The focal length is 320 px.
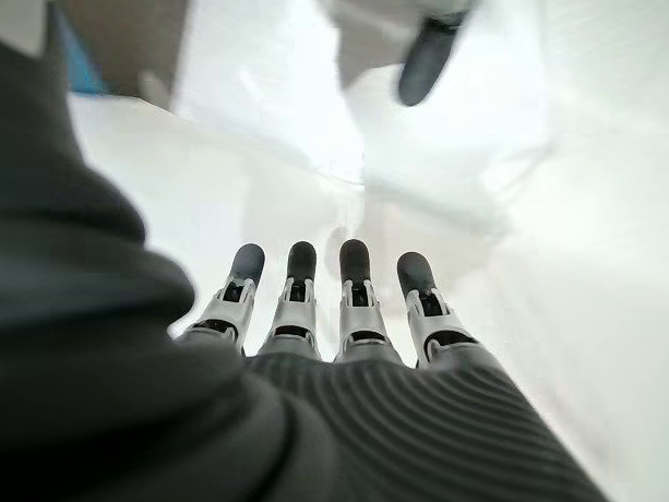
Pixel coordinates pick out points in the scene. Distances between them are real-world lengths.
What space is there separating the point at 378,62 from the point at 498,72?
177mm

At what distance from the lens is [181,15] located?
539 millimetres

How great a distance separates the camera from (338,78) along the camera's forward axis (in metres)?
0.543

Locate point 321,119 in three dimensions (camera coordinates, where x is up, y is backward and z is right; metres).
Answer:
(0.227, -0.567, -0.024)

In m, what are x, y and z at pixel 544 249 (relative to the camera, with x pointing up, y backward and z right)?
(0.002, -0.590, 0.351)

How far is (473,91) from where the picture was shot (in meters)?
0.528

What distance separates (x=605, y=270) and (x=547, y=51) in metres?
0.359

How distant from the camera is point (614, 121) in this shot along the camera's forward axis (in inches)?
20.37

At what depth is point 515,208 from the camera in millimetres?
575

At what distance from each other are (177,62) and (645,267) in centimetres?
86.5

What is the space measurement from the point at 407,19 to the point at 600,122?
32.4 cm

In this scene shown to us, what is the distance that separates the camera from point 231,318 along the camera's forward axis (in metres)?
0.098

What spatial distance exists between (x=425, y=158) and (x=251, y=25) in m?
0.362

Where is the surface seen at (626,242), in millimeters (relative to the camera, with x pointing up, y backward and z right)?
(13, -568, 467)

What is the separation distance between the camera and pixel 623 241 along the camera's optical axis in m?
0.569

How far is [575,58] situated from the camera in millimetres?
499

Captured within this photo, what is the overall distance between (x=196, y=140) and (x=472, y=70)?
42.0 cm

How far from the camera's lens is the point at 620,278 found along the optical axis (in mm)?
587
